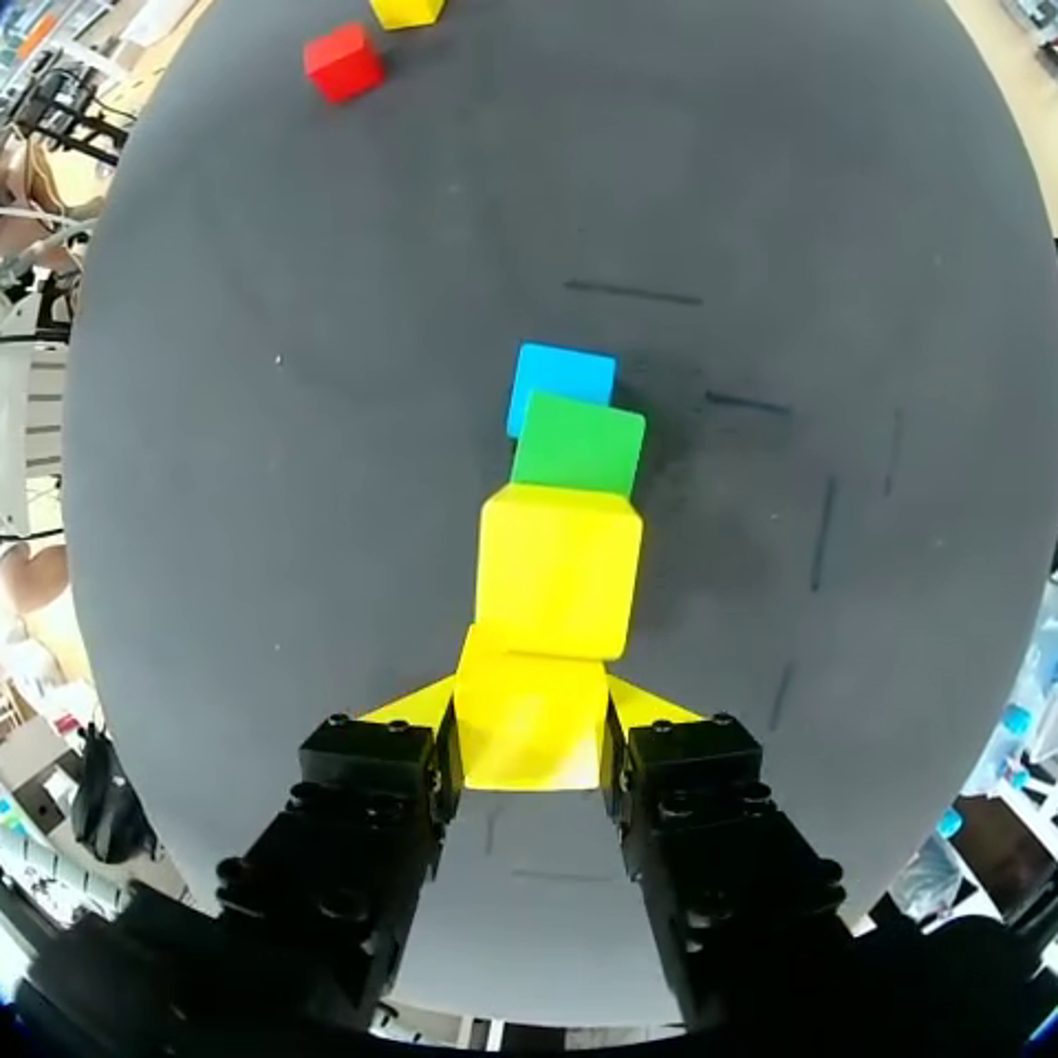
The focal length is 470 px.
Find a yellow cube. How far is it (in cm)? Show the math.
Position in the image: (560, 549)
Edge pixels: (478, 563), (633, 580)
Apparent span = sqrt((633 - 478)^2 + (580 - 563)^2) = 156 px
True span: about 3.0 cm
Distance = focal length * true span / apparent span = 470 * 3.0 / 156 = 9.0 cm
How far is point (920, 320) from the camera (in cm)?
15.0
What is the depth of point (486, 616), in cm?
9.0
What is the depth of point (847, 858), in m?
0.207
